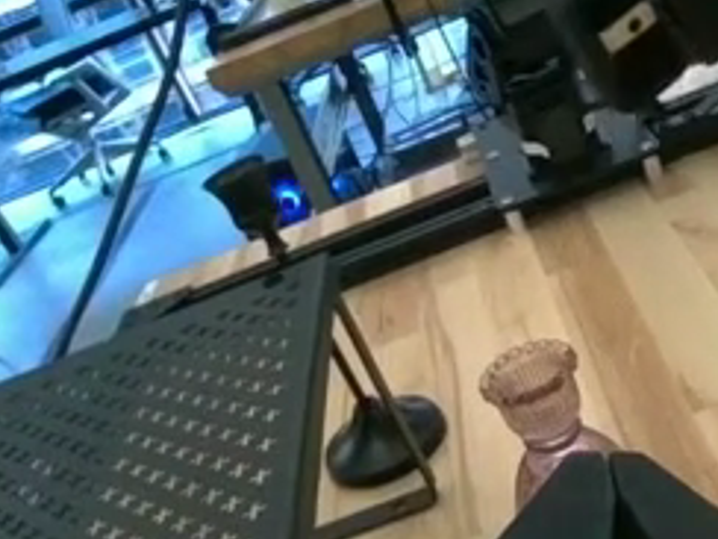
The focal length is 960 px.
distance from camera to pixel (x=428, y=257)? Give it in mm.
765
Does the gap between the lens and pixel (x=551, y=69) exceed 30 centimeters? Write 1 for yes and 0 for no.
1
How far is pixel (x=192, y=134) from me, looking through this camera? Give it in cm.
407.9
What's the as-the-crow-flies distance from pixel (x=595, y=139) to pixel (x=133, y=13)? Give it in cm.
361.6
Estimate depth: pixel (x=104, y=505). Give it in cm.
32.2
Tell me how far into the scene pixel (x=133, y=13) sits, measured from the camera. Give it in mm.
4073
